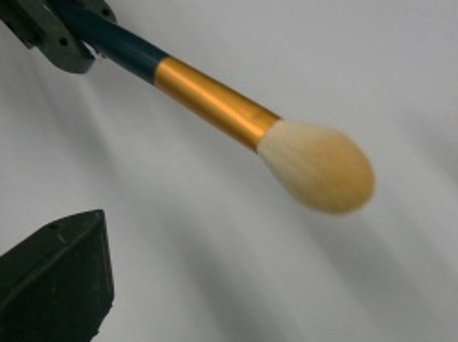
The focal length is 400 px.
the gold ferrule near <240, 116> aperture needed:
1.2 centimetres
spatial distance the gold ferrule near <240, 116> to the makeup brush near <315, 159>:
2.9 centimetres
